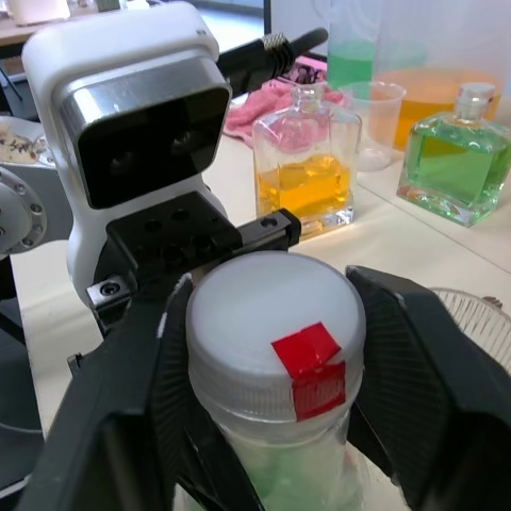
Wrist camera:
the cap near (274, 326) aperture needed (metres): 0.033
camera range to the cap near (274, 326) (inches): 3.2
